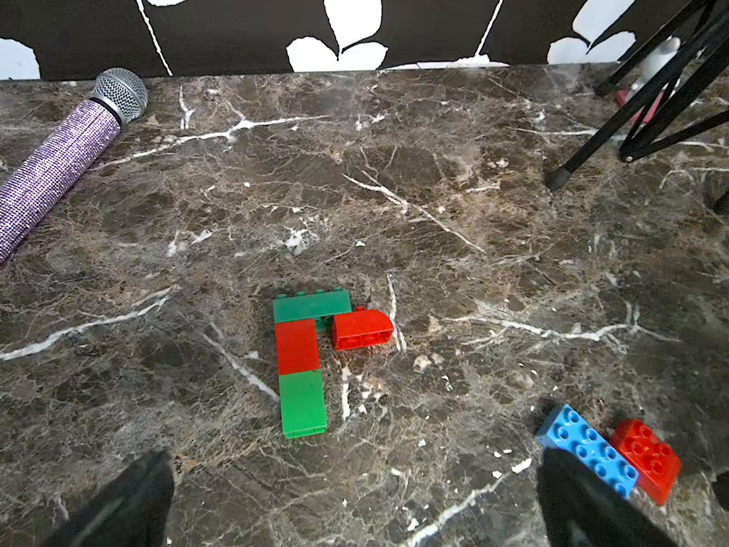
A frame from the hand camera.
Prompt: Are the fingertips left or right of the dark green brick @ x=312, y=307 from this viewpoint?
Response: right

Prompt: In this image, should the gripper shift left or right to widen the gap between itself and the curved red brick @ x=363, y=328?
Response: left

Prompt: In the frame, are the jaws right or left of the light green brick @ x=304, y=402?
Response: right

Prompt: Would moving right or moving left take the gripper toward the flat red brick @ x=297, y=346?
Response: left

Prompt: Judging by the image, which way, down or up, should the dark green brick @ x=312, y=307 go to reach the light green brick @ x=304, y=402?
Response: down

